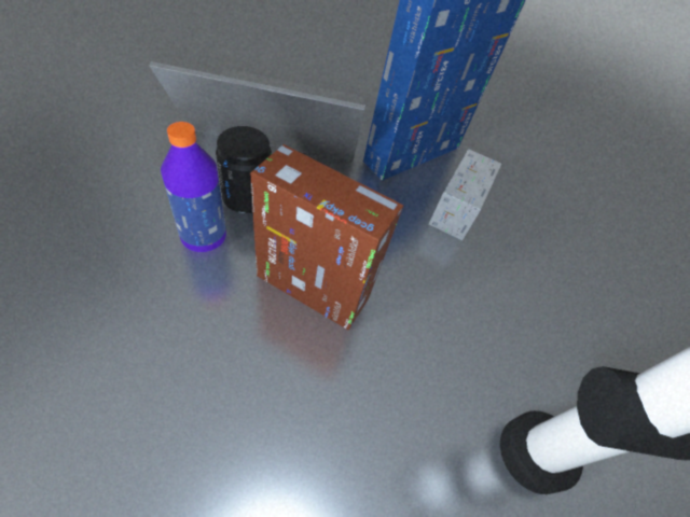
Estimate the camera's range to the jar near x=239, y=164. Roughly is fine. I'd estimate 58 centimeters.
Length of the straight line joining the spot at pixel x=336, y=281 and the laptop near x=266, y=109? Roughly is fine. The distance is about 31 centimeters.
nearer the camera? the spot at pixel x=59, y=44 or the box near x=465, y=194 The box near x=465, y=194 is nearer the lens.
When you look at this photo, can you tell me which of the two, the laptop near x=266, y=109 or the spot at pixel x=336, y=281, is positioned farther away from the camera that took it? The laptop near x=266, y=109, I'd say.
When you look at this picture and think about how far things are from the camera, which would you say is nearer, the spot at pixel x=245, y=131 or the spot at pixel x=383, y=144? The closer one is the spot at pixel x=245, y=131.
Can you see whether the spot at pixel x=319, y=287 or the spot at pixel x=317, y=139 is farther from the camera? That would be the spot at pixel x=317, y=139.
